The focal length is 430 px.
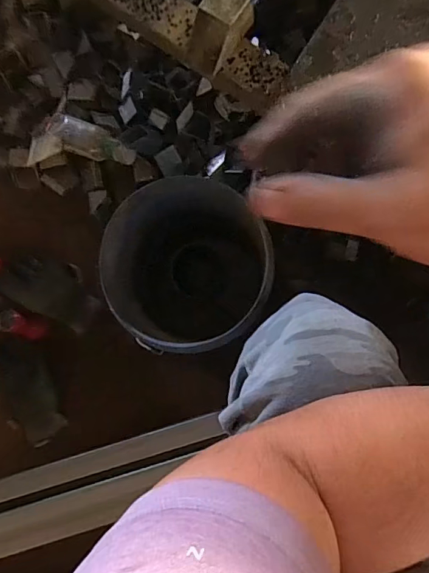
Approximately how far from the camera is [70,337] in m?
0.826

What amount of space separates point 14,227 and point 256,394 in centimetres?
67.4

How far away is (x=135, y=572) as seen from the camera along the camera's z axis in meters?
0.186

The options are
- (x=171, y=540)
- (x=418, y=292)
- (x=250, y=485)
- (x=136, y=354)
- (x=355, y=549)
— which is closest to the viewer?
(x=171, y=540)

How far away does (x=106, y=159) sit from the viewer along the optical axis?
84.5cm

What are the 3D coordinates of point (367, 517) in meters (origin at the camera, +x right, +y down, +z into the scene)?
(0.091, 0.138, 0.259)

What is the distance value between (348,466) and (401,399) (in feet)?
0.210

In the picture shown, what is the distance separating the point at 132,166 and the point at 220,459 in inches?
27.52

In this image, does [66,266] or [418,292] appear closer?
[418,292]

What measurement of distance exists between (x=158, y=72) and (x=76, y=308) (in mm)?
482

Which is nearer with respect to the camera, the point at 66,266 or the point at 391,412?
the point at 391,412

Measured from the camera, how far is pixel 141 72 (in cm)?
85.3

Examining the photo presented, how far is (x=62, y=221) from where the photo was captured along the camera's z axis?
854mm

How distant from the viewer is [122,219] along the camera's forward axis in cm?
69.0

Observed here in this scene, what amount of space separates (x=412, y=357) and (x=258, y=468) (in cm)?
60.1

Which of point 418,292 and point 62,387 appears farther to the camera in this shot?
point 62,387

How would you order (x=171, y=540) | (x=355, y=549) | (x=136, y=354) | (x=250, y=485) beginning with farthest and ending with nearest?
1. (x=136, y=354)
2. (x=355, y=549)
3. (x=250, y=485)
4. (x=171, y=540)

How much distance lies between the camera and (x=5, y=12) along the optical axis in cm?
96.0

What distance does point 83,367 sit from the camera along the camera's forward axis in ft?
2.737

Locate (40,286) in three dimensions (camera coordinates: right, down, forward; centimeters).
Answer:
(-33.0, -0.1, 82.2)

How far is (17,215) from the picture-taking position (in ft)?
2.819

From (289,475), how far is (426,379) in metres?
0.599

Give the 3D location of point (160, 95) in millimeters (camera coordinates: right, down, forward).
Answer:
(-105, -369, 840)
